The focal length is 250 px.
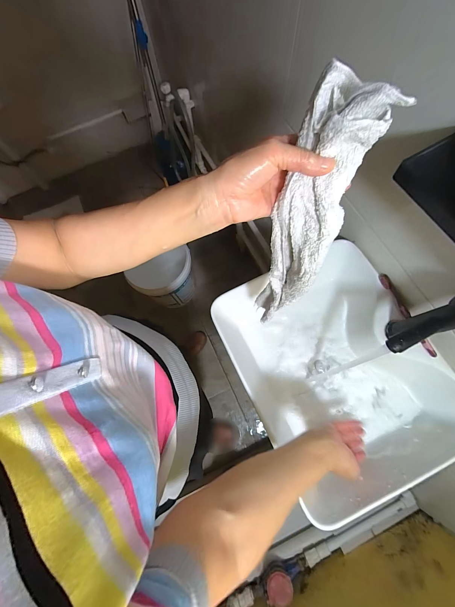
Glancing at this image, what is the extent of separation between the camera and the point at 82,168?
1699 millimetres

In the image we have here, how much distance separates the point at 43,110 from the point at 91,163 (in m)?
0.38

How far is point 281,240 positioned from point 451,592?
993mm

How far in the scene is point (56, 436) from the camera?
0.18 m

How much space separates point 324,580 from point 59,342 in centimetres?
115.6

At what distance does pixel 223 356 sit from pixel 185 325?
0.885ft

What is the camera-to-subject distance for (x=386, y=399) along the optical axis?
0.56 metres

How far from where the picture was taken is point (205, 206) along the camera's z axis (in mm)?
260

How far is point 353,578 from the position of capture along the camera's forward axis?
0.78 m

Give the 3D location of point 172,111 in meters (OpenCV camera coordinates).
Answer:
(-0.330, -1.159, 1.502)

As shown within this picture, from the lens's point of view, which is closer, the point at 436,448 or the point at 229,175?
the point at 229,175

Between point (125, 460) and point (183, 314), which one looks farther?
point (183, 314)

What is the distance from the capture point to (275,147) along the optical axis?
0.743 ft

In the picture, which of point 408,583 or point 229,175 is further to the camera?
point 408,583

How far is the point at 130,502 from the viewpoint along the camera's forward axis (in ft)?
0.63

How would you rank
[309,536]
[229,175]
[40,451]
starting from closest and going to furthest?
1. [40,451]
2. [229,175]
3. [309,536]

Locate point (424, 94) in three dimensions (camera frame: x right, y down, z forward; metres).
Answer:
(0.247, -0.263, 0.312)

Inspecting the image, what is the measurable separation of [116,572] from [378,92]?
372 millimetres

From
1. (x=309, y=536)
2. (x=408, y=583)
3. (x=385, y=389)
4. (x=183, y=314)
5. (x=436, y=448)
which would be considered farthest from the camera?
(x=183, y=314)

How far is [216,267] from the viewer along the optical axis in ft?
5.08

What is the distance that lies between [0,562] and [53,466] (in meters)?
0.05

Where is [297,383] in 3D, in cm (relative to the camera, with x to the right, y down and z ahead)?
(16.7, 19.0, 59.4)

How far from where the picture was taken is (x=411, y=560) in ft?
2.45
